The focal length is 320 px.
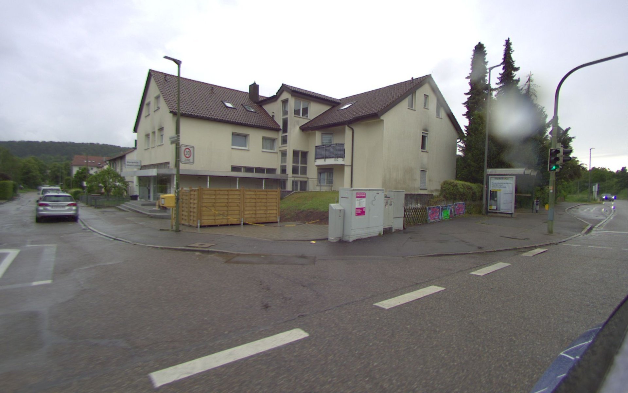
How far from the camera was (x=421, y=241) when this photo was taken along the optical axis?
32.0 ft

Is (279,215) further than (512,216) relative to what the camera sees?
No

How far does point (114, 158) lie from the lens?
5800cm

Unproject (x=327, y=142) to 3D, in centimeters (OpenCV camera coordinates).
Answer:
(139, -369, 2492)

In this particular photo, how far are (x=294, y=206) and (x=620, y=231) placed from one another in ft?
46.9

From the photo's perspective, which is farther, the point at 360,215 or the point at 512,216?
the point at 512,216

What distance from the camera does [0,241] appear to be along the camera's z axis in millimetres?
9693

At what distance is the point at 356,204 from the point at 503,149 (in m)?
18.2

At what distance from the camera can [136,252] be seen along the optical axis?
8.58 m

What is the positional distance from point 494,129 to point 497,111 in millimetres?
2695

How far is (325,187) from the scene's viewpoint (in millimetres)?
25344

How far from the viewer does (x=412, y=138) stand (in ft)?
75.5

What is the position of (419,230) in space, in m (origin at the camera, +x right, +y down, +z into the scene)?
(3.98, 1.31, 11.79)

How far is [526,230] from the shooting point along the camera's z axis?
12.5 metres

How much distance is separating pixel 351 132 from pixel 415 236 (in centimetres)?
1289

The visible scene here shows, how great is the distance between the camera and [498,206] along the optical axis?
1860cm

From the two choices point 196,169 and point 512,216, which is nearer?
point 512,216

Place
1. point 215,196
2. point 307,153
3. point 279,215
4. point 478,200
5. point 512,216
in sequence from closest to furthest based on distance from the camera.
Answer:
point 215,196
point 279,215
point 512,216
point 478,200
point 307,153

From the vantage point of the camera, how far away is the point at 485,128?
2273 centimetres

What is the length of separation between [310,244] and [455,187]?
1231 centimetres

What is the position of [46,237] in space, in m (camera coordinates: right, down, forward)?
(-8.97, 1.47, 11.08)

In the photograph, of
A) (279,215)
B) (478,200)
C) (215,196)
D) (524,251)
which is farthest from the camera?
(478,200)

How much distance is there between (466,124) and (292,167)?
16.4 metres
